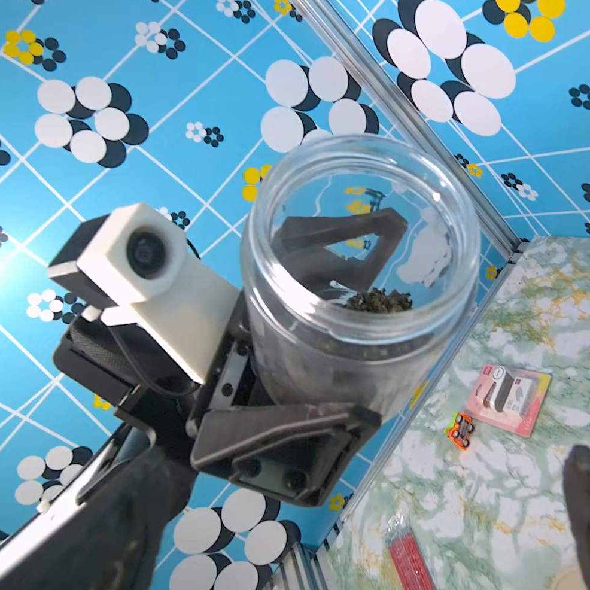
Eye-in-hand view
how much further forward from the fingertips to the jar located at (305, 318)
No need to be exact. For the fingertips to be even with the jar located at (305, 318), the arm must advance 4 centimetres.
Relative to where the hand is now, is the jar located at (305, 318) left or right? In the photo, the jar located at (305, 318) is found to the left of the gripper.
